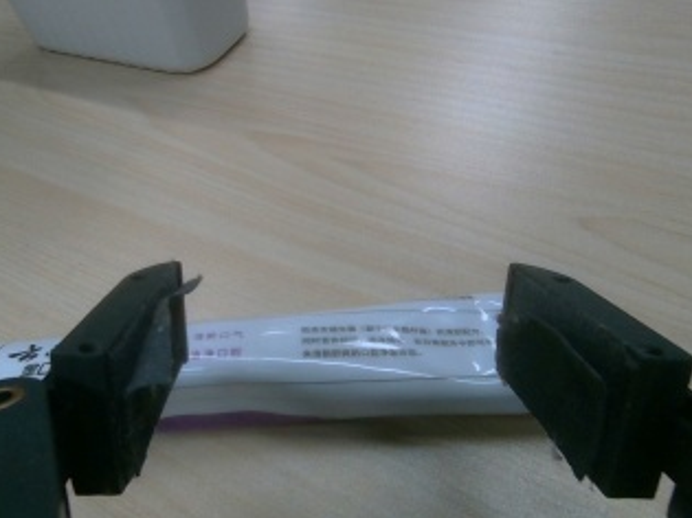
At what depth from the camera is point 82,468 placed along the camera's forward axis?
0.212ft

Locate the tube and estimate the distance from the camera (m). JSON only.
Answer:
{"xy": [328, 363], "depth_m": 0.131}

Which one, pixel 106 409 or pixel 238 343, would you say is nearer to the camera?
pixel 106 409

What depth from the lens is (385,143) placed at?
223 millimetres

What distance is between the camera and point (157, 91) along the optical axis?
25.8 centimetres

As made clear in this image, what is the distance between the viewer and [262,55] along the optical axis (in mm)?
275

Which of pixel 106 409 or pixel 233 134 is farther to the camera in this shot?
pixel 233 134

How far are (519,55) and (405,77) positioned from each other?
0.205ft

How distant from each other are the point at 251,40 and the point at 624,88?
7.96 inches

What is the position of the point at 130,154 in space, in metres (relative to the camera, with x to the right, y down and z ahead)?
(-0.106, -0.052, 0.226)

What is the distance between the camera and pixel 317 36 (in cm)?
28.6

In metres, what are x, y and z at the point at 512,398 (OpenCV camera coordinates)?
(0.044, 0.037, 0.132)

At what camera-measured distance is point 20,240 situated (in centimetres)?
19.3

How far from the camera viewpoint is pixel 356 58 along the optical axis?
26.9 centimetres

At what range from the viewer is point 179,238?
192mm

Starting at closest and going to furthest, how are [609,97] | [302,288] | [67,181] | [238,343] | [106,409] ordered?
[106,409], [238,343], [302,288], [67,181], [609,97]

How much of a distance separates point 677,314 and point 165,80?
26.3cm
